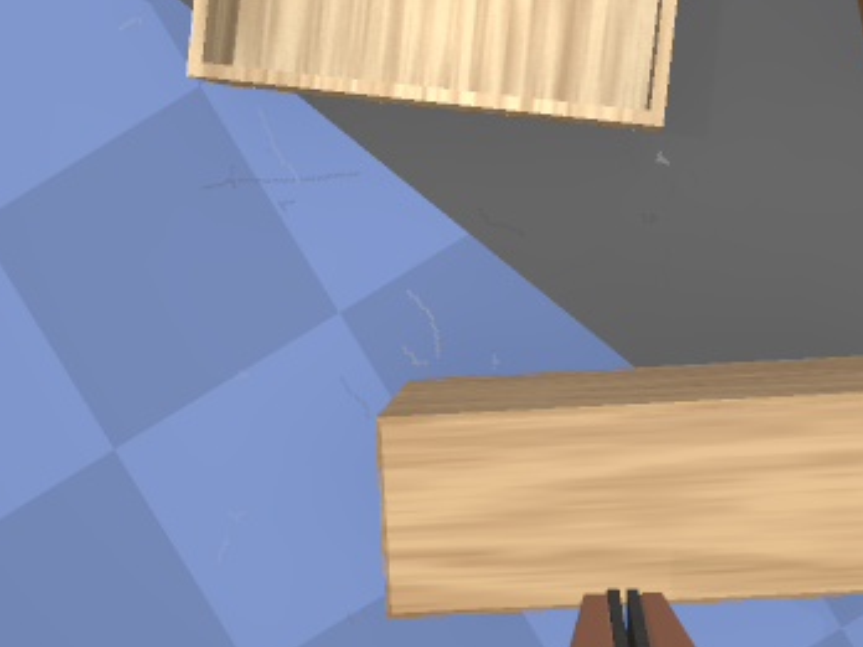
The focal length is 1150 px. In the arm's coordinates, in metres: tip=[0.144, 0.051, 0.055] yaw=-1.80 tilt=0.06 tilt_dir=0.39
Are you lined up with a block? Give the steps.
Block: pixel (665, 484)
Going straight down, the gripper lands at: (617, 574)
Gap right in the image ≈ 0.008 m
Gap up in the image ≈ 0.015 m
Image right, in the arm's axes = (cos(yaw), sin(yaw)) = (cos(-1.80), sin(-1.80)) = (-0.227, -0.974)
Image up, in the arm's axes = (-sin(yaw), cos(yaw)) = (0.974, -0.227)
Move = gap right × image right + gap up × image up = 0.008 × (-0.227, -0.974) + 0.015 × (0.974, -0.227) = (0.013, -0.011) m
Goal = tip + move = (0.144, 0.051) + (0.013, -0.011) = (0.157, 0.040) m
Length of the move = √(0.013² + (-0.011)²) = 0.017 m
Lined up (within 0.02 m)? 0.017 < 0.02, so yes
